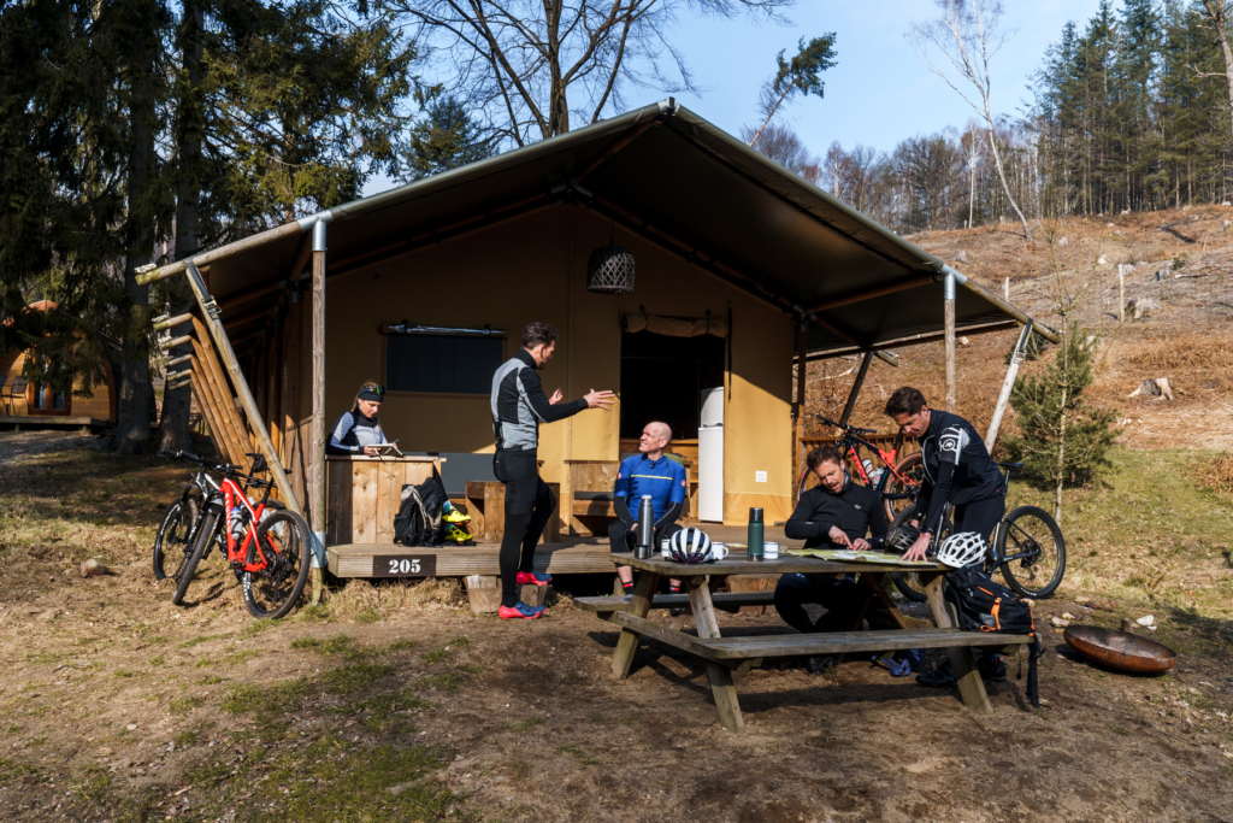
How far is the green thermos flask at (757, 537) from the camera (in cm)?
416.4
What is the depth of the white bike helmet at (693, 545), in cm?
398.8
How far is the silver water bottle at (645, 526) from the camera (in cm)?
430.5
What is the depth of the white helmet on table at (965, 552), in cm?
422.7
